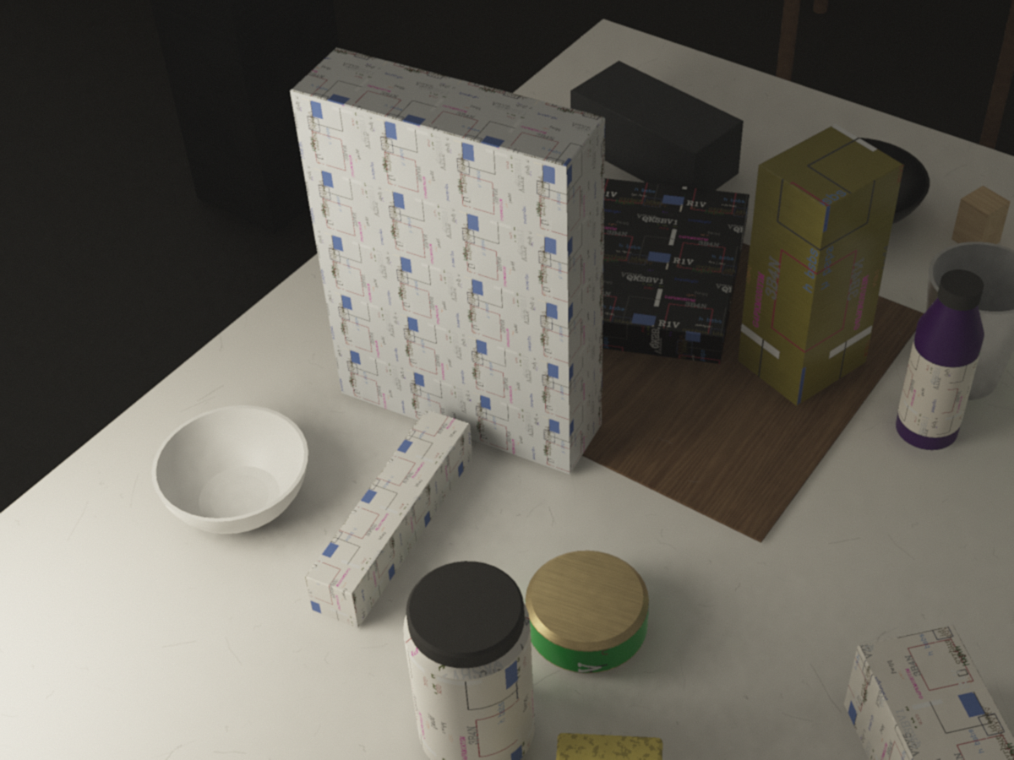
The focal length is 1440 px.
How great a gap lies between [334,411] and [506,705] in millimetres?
368

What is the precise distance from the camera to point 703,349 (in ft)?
3.87

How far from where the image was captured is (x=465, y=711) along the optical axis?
86.9cm

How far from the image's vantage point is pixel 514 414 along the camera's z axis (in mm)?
1091

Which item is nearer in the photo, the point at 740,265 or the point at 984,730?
the point at 984,730

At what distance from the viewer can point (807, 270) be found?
3.475 ft

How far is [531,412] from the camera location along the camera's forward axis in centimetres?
108.0

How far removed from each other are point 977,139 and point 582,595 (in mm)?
1920

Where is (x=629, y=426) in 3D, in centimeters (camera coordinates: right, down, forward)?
(9.7, 3.7, 114.2)

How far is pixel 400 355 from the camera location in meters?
1.11

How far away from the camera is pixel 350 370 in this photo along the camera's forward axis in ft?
3.79

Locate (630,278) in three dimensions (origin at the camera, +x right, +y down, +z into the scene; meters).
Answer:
(0.105, -0.086, 1.220)

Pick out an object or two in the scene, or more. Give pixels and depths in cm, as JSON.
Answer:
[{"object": "box", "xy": [389, 518], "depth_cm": 103.6}]

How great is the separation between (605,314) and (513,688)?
406mm

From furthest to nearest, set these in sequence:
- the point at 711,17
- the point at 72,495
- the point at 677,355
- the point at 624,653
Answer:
the point at 711,17 > the point at 677,355 > the point at 72,495 > the point at 624,653

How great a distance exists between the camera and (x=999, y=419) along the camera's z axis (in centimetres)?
113.7

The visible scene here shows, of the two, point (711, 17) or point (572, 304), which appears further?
point (711, 17)

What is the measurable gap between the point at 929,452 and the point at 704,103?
16.52 inches
